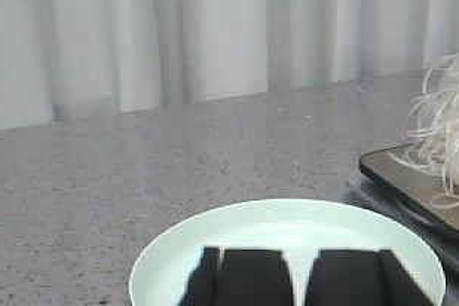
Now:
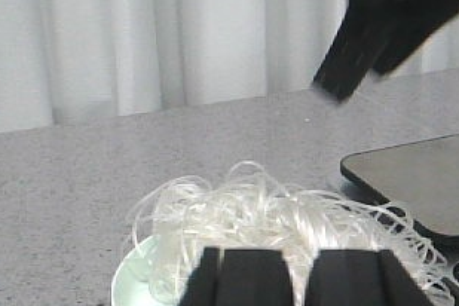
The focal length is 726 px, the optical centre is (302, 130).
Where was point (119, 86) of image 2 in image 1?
[120, 83]
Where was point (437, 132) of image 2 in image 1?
hidden
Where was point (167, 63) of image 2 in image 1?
[168, 59]
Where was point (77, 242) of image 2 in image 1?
[79, 240]
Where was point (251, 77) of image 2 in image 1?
[253, 74]
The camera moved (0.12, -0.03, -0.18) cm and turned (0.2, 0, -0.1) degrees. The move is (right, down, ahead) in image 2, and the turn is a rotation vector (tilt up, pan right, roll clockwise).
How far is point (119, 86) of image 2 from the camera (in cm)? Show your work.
Same point in image 1: (120, 83)
Lens distortion: small
Corrected for the turn = (120, 83) rotated by (-0.2, 0, 0.1) degrees = (120, 85)
Shift in x = 120 - 119 = 1 px, too small to triangulate
Depth ~ 76.5 cm
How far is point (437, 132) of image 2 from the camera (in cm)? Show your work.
Same point in image 1: hidden, so can't triangulate
Depth ~ 71.7 cm
